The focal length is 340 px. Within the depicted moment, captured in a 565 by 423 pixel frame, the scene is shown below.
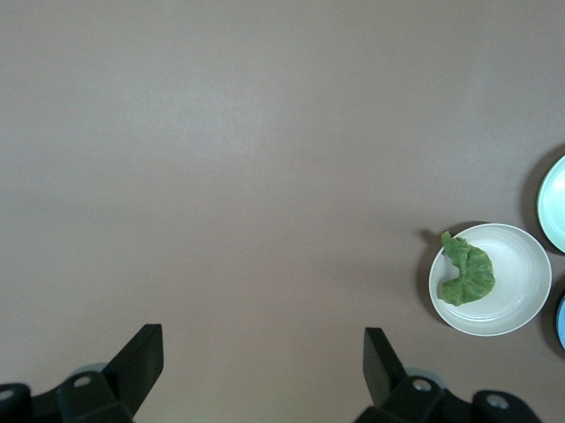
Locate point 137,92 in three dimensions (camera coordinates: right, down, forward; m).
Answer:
(-0.255, -0.212, 0.587)

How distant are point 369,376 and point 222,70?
1.800 ft

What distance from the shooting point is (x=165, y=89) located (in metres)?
0.583

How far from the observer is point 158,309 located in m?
0.643

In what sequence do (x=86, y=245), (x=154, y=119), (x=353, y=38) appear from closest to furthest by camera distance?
1. (x=353, y=38)
2. (x=154, y=119)
3. (x=86, y=245)

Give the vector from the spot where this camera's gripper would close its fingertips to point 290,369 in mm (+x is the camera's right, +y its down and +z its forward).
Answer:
(21, 228, 476)

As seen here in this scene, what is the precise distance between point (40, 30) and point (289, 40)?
429 mm

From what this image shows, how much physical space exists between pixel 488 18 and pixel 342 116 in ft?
0.876

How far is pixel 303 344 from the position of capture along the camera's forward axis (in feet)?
2.072

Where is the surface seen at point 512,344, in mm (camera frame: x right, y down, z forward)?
(403, 229, 601)

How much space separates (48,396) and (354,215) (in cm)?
52.2

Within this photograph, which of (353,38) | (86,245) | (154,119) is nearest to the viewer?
(353,38)

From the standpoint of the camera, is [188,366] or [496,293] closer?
[496,293]

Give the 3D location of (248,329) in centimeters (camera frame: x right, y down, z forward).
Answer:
(-6.8, 21.2, 63.5)

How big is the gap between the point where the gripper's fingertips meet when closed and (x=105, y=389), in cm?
7.4

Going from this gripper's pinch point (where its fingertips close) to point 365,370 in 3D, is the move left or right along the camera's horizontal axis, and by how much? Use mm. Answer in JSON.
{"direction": "right", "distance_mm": 45}

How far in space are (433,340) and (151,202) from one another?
566mm

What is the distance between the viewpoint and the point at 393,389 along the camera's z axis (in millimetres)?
109

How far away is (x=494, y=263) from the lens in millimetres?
576

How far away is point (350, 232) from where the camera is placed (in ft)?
1.952

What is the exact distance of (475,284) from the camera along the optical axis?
578mm

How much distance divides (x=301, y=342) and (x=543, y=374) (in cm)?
43.3

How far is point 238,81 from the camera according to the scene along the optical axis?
1.876 feet

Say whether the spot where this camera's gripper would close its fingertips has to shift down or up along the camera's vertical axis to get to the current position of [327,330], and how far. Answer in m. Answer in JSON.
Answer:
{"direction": "down", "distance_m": 0.149}

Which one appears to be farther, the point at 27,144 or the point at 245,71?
the point at 27,144

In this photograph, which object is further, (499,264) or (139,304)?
(139,304)

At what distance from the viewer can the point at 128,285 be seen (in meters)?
0.641
